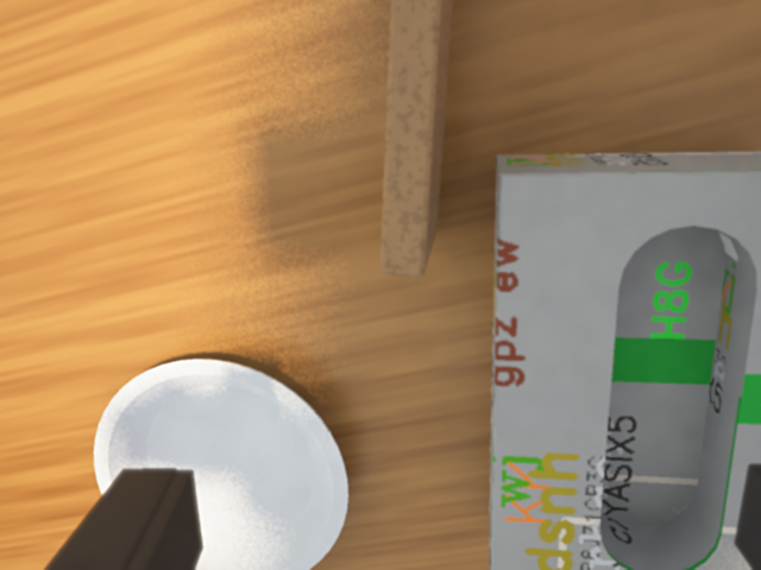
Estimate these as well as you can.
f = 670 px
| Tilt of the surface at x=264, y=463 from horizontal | 0° |
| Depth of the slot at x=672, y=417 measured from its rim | 1.8 centimeters |
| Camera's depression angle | 70° |
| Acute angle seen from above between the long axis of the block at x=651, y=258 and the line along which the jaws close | 89° |
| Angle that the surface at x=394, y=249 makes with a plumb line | 90° |
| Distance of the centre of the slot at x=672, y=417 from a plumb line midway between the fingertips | 4.2 centimeters |
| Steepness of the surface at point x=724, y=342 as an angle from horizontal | 90° |
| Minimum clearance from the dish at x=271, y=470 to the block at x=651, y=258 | 3.7 centimeters |
